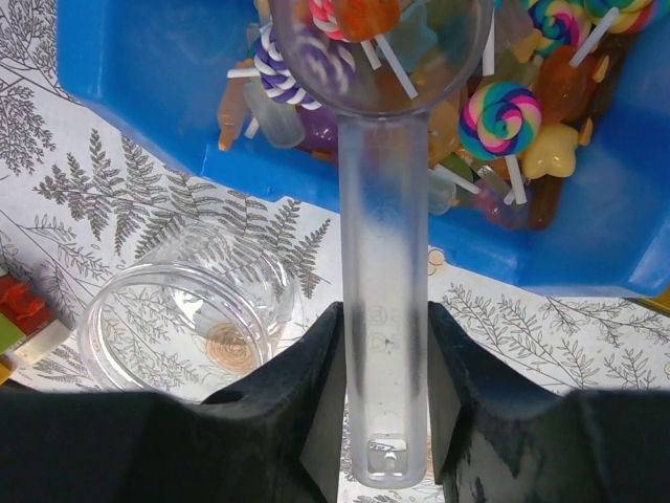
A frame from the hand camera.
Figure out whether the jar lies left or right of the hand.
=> left
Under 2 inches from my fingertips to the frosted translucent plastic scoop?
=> No.
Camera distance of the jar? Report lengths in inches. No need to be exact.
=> 11
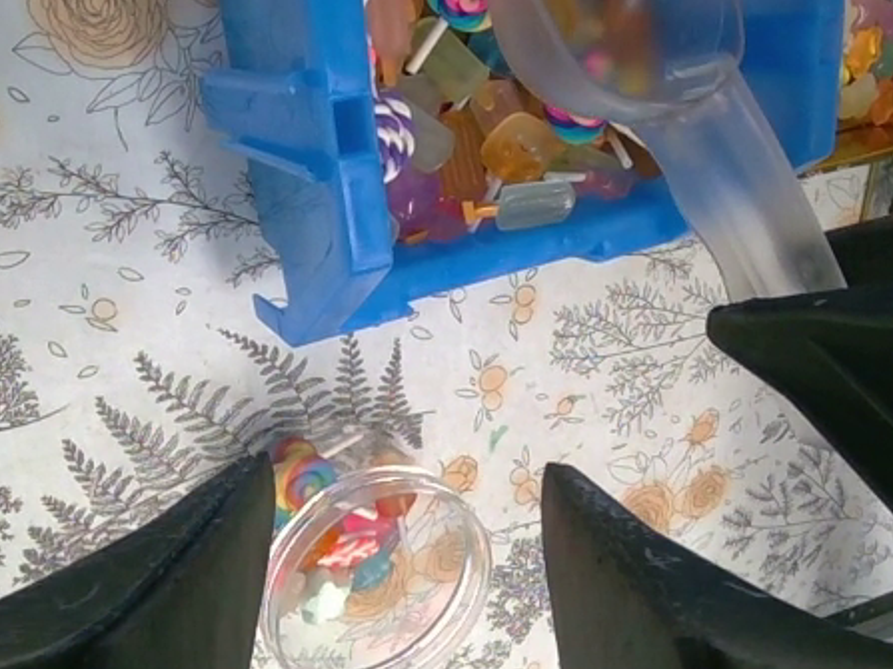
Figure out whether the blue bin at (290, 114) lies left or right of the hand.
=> left
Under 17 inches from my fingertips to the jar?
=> Yes.
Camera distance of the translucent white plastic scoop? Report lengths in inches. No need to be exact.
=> 10
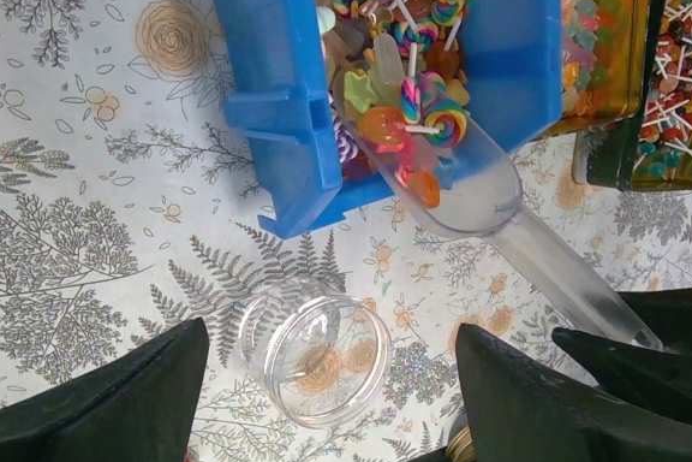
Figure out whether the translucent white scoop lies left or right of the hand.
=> right
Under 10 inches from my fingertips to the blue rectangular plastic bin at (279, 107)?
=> Yes.
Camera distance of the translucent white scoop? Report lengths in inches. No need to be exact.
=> 11
